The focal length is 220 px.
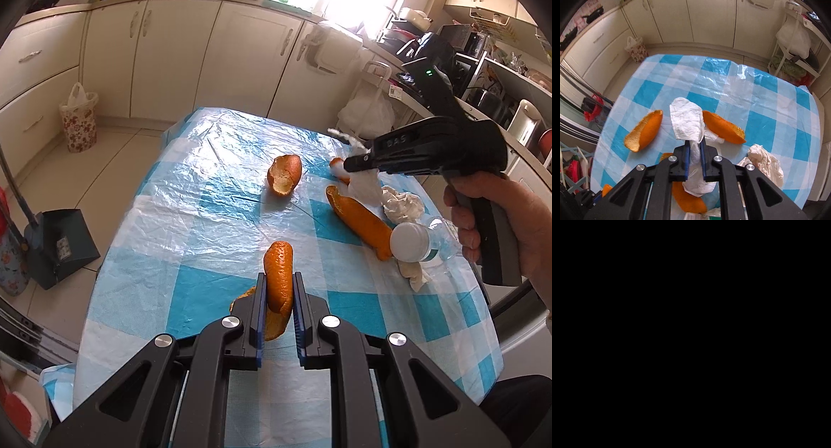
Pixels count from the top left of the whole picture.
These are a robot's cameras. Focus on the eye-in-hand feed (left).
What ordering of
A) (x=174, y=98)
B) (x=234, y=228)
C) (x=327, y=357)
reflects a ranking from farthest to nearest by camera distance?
1. (x=174, y=98)
2. (x=234, y=228)
3. (x=327, y=357)

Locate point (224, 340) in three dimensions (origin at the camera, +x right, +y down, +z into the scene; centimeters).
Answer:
(-1.7, 4.0, 6.6)

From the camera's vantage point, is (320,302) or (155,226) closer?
(320,302)

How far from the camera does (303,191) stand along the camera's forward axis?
24.5 cm

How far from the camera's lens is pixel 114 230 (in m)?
0.575

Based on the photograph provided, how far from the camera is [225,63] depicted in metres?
0.776

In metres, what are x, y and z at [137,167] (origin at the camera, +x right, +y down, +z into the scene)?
(-0.596, -0.247, 0.789)

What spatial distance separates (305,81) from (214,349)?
42.04 inches

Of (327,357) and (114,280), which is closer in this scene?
(327,357)

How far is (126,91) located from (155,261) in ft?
3.868

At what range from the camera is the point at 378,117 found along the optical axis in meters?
0.741

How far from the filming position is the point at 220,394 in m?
0.044

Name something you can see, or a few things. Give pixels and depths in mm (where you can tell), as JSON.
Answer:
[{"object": "curved orange peel", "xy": [277, 257], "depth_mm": 121}, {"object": "blue-checked tablecloth", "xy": [192, 220], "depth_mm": 165}, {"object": "floral bin", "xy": [82, 121]}, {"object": "napkin", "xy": [364, 185], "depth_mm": 216}, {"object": "dark dustpan", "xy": [60, 245]}, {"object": "clear plastic bottle", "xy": [409, 239]}]

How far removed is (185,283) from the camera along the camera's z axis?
12.9 cm

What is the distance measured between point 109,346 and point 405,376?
0.137 metres

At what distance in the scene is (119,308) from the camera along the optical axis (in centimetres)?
9.9

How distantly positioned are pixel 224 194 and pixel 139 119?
1.127 metres

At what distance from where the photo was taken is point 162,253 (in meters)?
0.136
